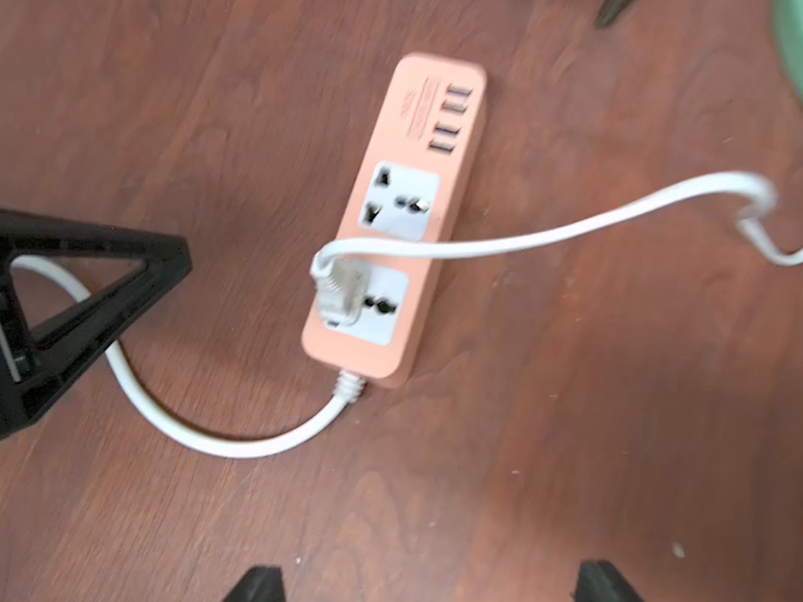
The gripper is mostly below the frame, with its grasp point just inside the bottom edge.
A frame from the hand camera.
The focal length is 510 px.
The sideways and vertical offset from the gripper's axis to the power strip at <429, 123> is 0.3 inches to the left and 1.9 inches up.
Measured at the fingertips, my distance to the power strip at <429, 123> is 8.5 inches.
